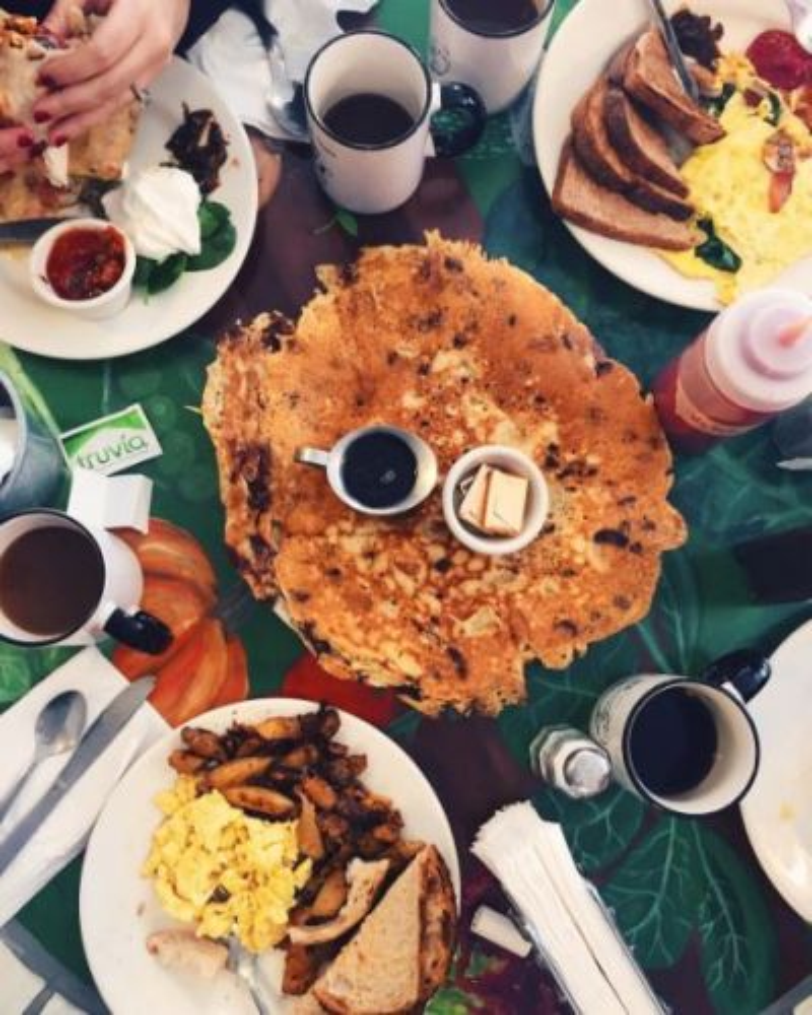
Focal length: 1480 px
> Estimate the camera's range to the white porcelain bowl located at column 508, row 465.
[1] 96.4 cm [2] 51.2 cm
1
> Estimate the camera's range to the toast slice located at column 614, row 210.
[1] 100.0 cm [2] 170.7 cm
1
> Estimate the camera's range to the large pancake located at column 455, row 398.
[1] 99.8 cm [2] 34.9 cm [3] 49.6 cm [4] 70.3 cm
1
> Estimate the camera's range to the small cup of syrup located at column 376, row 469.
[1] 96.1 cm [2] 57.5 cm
1
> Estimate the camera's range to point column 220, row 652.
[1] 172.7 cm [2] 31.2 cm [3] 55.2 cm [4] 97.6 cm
4
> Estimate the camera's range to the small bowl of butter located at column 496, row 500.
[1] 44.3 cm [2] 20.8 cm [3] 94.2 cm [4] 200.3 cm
3
